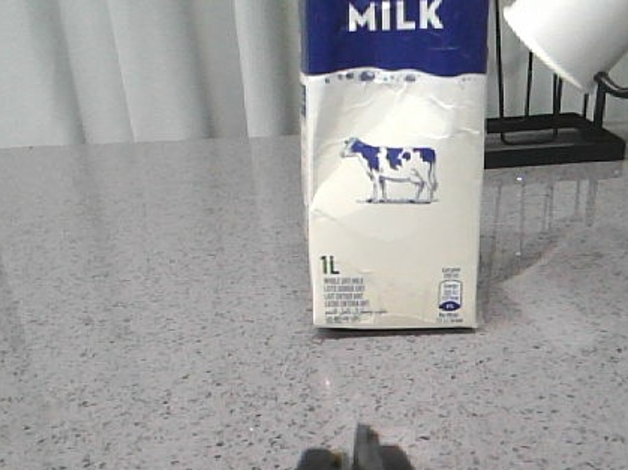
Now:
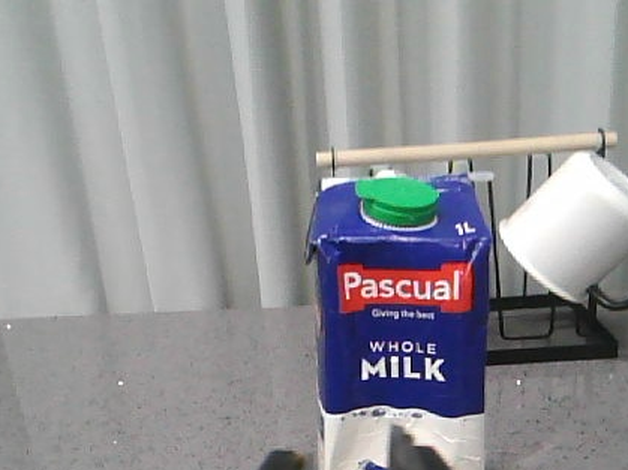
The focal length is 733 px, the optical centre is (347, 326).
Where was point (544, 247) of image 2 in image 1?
[551, 23]
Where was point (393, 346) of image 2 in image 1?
out of view
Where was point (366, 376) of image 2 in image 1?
[353, 27]
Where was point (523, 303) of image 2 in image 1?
[525, 122]
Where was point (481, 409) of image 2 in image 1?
[482, 68]
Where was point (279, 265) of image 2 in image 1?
[267, 90]
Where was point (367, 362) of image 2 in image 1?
[355, 9]
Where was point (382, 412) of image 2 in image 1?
[372, 75]
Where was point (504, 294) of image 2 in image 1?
[507, 113]
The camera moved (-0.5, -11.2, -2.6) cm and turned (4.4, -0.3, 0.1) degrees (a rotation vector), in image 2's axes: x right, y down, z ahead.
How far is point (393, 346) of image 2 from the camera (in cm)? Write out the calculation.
Match in image 1: out of view, so can't triangulate
Estimated depth ≈ 30.8 cm
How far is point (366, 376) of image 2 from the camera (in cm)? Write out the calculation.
Match in image 1: (353, 27)
Lens distortion: small
Corrected for the turn = (353, 27) rotated by (-4.4, 0.3, -0.1) degrees = (356, 91)
Shift in y = 91 − 376 = -285 px
Pixels from centre = 91 − 326 = -235 px
Depth = (focal length × move down − pixels from centre × move ahead) / shift = (733 × (-11.2) − (-235) × (-2.6)) / (-285) = (-8209.6 − 611) / (-285) = -8820.6 / (-285) = 30.9 cm
